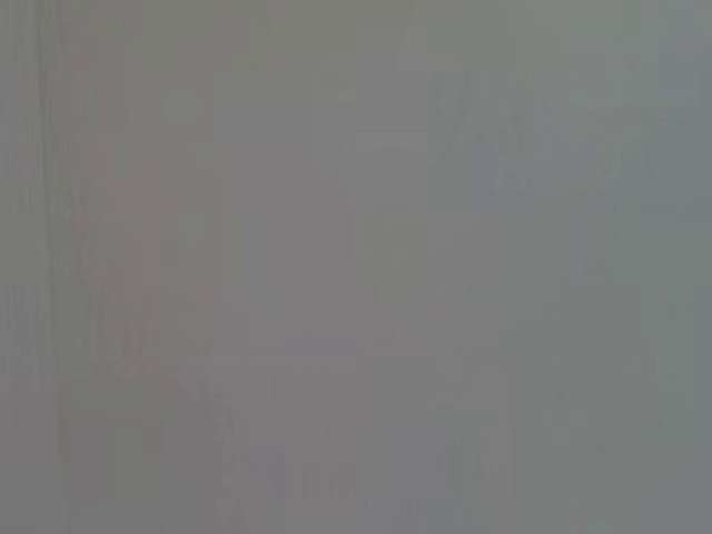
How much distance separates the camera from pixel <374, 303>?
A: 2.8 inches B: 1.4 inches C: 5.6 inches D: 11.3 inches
D
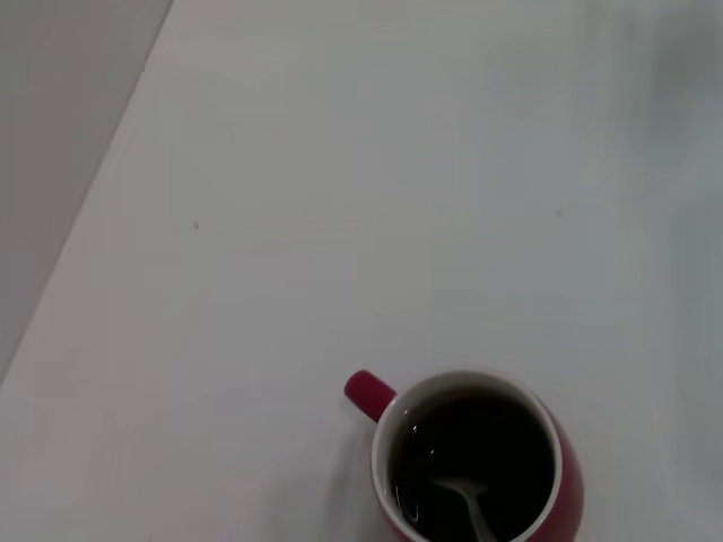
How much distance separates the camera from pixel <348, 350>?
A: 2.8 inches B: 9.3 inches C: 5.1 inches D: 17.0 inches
D
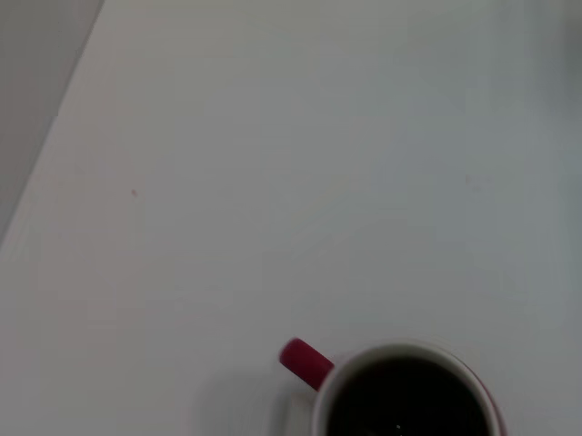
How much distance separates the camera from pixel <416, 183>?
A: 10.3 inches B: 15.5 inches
B
